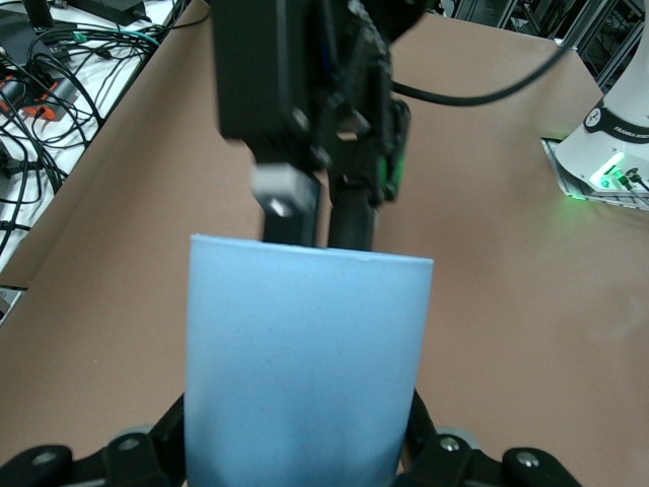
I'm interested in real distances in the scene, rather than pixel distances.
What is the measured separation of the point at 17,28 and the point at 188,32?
343 mm

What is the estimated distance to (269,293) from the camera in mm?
105

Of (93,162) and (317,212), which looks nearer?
(317,212)

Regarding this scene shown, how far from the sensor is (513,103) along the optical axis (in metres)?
1.01

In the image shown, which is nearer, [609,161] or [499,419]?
[499,419]

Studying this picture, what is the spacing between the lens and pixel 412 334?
0.12 metres

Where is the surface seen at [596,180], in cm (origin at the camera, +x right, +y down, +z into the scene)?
(55.0, -13.9, 79.7)

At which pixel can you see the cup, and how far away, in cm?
(303, 365), 10.8 cm

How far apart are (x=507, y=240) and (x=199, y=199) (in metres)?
0.55

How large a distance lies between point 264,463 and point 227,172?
643 millimetres

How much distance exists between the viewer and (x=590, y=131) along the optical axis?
0.78 meters

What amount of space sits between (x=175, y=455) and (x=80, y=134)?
76.6 cm

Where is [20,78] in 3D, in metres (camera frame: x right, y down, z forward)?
(-0.574, -0.317, 0.730)

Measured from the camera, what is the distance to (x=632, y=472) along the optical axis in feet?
1.63

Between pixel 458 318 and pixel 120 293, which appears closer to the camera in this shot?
pixel 120 293

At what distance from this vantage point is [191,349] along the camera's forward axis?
0.393ft

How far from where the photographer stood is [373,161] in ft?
0.78

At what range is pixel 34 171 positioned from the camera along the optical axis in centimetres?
63.8
